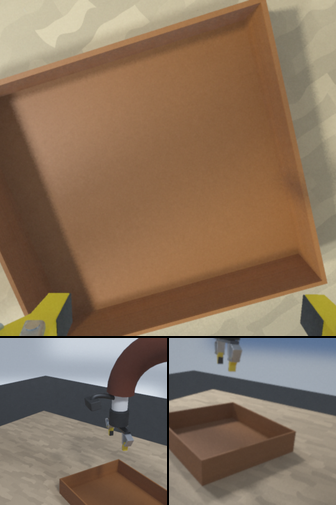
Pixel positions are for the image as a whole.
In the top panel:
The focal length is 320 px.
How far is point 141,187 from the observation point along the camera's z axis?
1.059ft

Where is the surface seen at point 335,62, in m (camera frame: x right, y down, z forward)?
(0.161, -0.101, 0.301)

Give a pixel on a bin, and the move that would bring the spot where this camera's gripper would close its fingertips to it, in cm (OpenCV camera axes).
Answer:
(144, 176), offset (-3.2, -4.9, 19.0)

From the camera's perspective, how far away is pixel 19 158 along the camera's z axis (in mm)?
316

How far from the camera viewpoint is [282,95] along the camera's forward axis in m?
0.25

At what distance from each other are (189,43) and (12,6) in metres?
0.17

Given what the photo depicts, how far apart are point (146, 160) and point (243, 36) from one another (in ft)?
0.49

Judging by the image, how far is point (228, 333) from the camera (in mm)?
363

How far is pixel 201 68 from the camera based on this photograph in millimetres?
299

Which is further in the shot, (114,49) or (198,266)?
(198,266)

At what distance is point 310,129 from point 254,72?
8.0 centimetres

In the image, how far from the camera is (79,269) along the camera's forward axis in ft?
1.12

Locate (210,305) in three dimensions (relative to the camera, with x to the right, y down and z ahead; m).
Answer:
(0.041, 0.131, 0.301)

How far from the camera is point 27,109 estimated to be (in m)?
0.31

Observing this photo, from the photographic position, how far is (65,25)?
0.962ft

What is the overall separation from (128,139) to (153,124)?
0.03 metres
